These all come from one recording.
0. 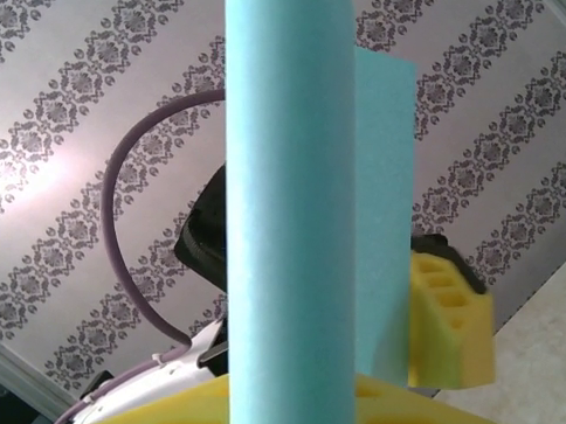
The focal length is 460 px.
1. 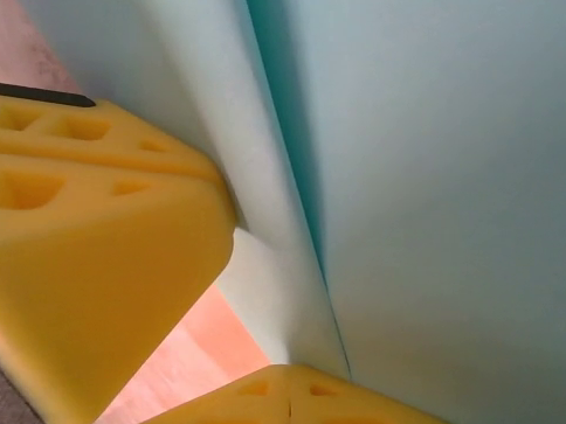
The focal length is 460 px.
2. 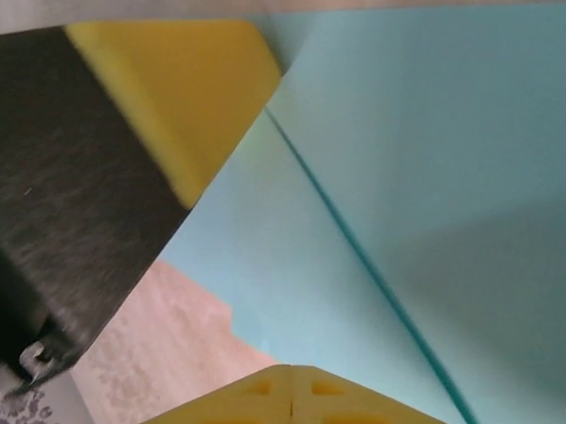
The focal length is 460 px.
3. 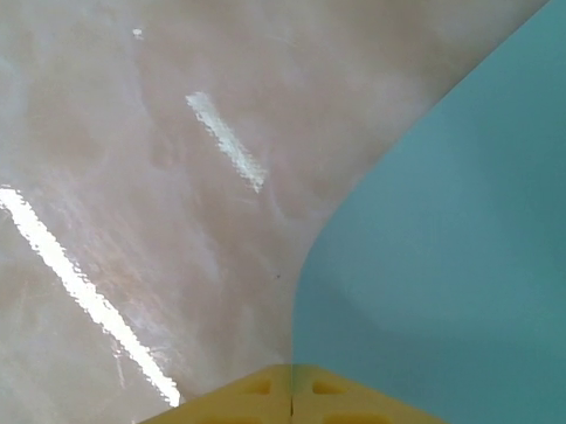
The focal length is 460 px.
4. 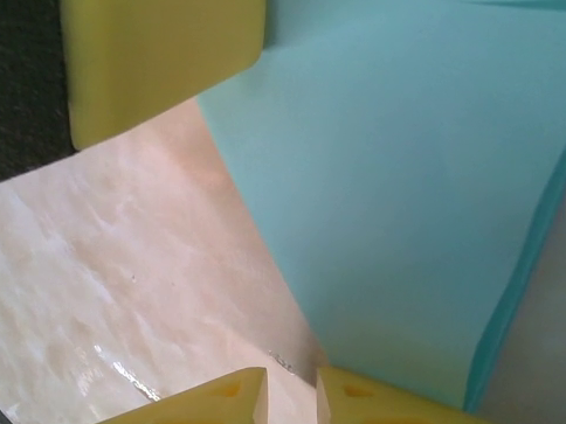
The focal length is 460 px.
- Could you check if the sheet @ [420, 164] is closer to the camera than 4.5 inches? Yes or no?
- Yes.
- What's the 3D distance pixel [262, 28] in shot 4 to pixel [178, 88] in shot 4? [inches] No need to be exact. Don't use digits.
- One inch.
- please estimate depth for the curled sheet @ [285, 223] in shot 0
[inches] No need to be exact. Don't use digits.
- Two inches.
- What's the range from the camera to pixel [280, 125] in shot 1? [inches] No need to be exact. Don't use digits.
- Three inches.
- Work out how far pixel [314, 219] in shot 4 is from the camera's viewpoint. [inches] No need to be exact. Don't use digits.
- Three inches.
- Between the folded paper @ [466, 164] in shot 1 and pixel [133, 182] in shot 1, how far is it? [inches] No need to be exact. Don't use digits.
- Two inches.
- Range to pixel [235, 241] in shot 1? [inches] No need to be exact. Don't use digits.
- Four inches.
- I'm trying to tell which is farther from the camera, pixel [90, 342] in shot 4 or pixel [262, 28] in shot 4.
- Pixel [90, 342] in shot 4.
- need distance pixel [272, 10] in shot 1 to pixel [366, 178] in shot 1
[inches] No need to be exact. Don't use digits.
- One inch.
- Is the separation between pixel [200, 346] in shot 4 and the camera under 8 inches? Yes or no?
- Yes.
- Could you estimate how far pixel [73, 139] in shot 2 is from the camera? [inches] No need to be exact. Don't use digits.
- Three inches.
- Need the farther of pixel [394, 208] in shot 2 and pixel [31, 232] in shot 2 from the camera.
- Pixel [394, 208] in shot 2.
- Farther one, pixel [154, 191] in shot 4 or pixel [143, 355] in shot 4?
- Pixel [143, 355] in shot 4.
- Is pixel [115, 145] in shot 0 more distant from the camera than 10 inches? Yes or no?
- Yes.
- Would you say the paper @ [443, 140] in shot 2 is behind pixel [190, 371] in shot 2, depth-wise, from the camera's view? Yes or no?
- No.
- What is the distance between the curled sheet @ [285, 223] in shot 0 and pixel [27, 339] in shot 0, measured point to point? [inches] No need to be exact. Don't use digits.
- Thirty-two inches.
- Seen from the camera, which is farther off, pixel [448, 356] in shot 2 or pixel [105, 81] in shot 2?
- Pixel [448, 356] in shot 2.
